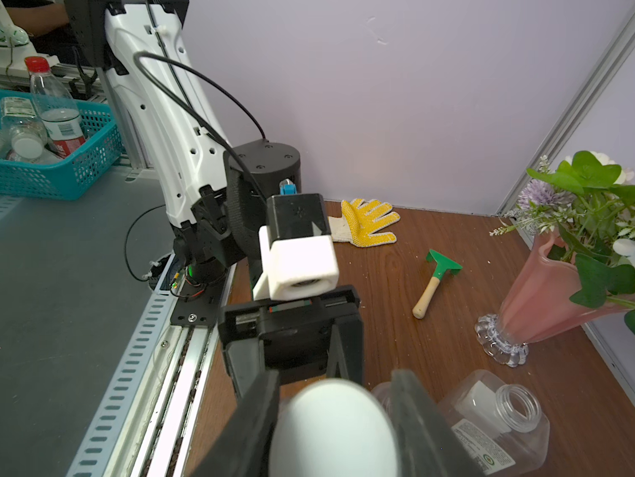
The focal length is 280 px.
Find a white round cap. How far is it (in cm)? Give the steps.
Location: (332, 435)
Endpoints: (275, 427), (391, 427)
Span in pixels = 391 - 275 = 116 px
Actual span ≈ 3.0 cm
Depth = focal length × actual span / span in pixels = 280 × 3.0 / 116 = 7.2 cm
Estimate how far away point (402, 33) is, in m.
0.552
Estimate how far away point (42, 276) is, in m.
0.501
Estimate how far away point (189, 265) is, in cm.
49.5
